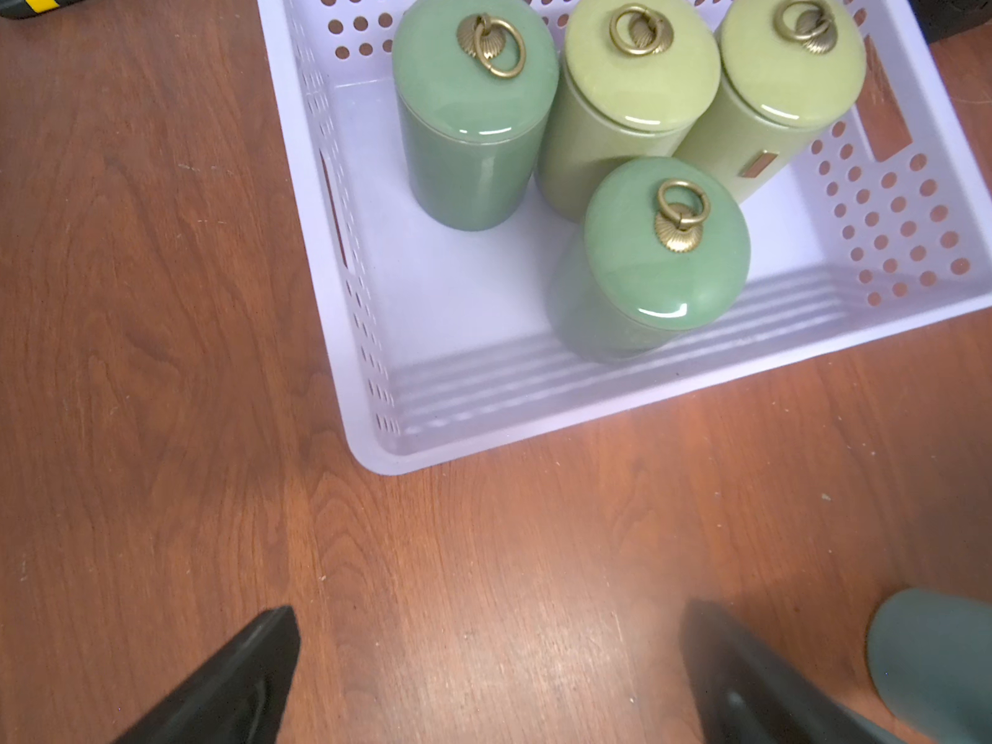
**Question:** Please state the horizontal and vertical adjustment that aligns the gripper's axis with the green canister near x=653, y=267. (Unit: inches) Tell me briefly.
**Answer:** Move the gripper 2.7 inches right and 1.9 inches up.

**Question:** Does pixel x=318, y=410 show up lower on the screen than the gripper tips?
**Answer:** No.

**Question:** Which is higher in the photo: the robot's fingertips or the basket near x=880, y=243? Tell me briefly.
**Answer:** The basket near x=880, y=243 is higher in the photo.

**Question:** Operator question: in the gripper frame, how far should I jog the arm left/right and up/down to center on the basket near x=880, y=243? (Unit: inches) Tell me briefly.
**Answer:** You'd move 9.6 inches right and 1.7 inches up.

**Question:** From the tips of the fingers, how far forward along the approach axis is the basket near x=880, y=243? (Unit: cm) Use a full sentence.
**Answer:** The approach depth from the fingertips to the basket near x=880, y=243 is about 20.8 centimetres.

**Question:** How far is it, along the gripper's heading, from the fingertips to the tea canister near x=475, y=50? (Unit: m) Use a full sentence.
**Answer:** Ignoring sideways offset, the tea canister near x=475, y=50 is ahead of the fingertips along the approach axis by 0.165 metres.

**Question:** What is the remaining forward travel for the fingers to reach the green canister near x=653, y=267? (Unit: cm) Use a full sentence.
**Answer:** Ignoring sideways offset, the green canister near x=653, y=267 is ahead of the fingertips along the approach axis by 12.1 centimetres.

